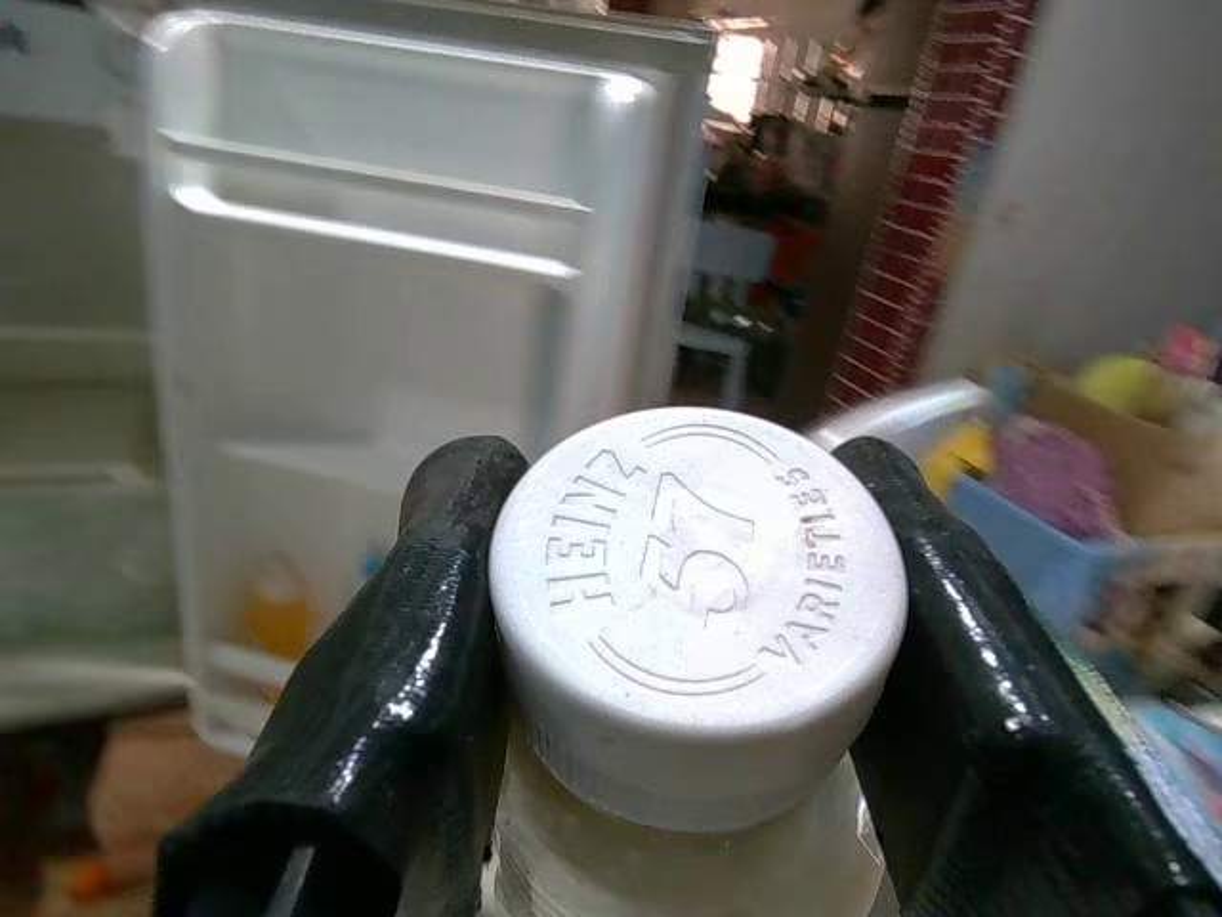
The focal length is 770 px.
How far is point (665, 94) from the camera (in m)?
0.520
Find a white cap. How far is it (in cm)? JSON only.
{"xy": [701, 593], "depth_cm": 6.7}
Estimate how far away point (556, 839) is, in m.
0.078
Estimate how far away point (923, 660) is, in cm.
6.5
